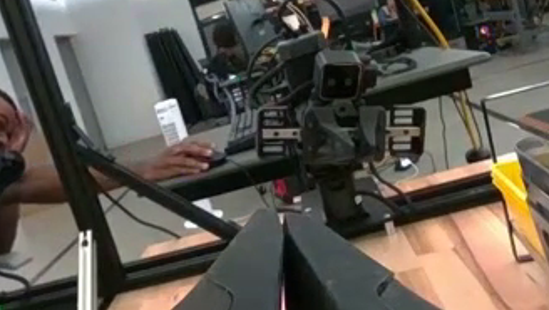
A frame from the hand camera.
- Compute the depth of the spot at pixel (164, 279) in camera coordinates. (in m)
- 0.803 m
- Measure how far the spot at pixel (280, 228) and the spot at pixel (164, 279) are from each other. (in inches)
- 29.4 in
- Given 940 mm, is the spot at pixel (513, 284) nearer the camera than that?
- Yes
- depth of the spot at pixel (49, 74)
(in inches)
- 29.4 in
